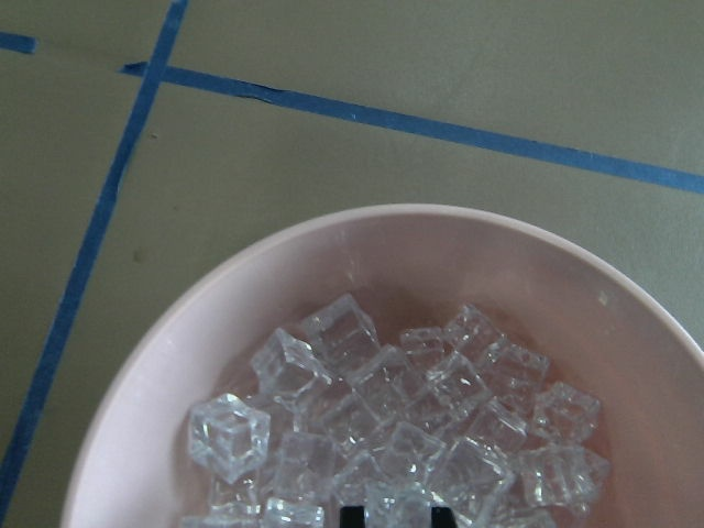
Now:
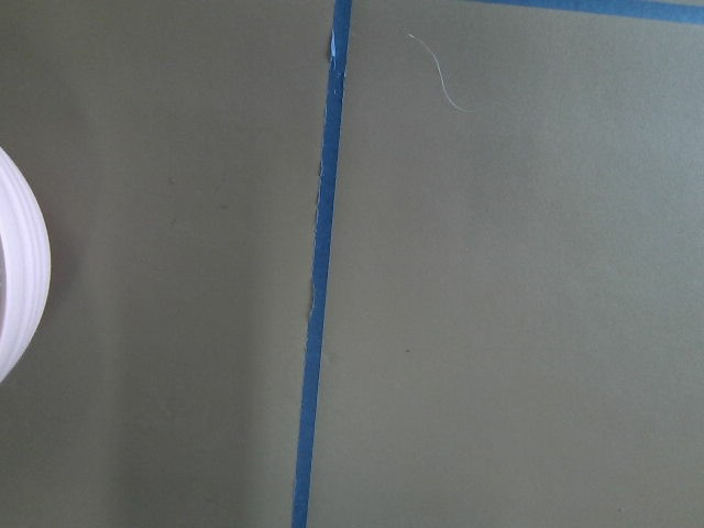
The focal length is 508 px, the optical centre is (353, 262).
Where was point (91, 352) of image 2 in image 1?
out of view
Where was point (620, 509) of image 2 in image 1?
out of view
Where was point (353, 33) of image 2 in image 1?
out of view
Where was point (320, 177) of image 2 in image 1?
out of view
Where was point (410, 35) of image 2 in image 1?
out of view
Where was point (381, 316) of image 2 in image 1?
out of view
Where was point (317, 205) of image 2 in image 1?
out of view
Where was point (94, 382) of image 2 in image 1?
out of view
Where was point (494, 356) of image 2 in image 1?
out of view
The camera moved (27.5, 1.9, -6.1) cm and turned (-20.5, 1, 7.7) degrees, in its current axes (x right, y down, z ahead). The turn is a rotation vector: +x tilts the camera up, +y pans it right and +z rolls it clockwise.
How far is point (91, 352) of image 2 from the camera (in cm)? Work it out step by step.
Match in image 1: out of view, so can't triangulate
Depth by eye ~ 32.4 cm
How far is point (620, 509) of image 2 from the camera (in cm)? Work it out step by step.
Match in image 1: out of view, so can't triangulate
Depth by eye ~ 34.0 cm
